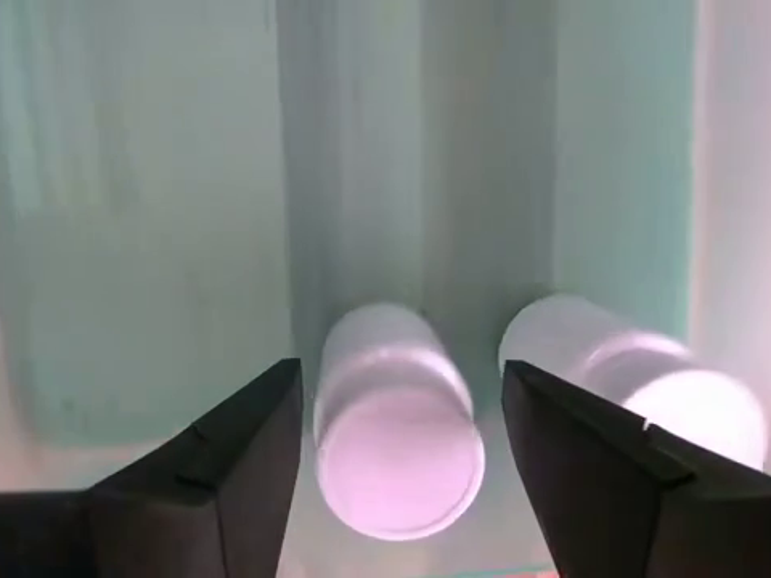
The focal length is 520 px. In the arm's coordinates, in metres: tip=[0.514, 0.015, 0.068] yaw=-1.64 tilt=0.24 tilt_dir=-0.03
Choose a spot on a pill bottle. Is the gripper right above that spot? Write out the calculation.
Pill bottle: at (397, 419)
Going straight down, the gripper lands at: (411, 376)
Error right in the picture ≈ -0.004 m
Error up in the picture ≈ -0.003 m
Picture right, in the arm's axes = (cos(yaw), sin(yaw)) = (cos(-1.64), sin(-1.64)) = (-0.069, -0.998)
Picture up, in the arm's axes = (-sin(yaw), cos(yaw)) = (0.998, -0.069)
Move = error right × picture right + error up × picture up = -0.004 × (-0.069, -0.998) + (-0.003) × (0.998, -0.069) = (-0.003, 0.004) m
Goal = tip + move = (0.514, 0.015) + (-0.003, 0.004) = (0.511, 0.019) m
Length of the move = √((-0.003)² + 0.004²) = 0.005 m
Lined up (within 0.02 m)? 0.005 < 0.02, so yes
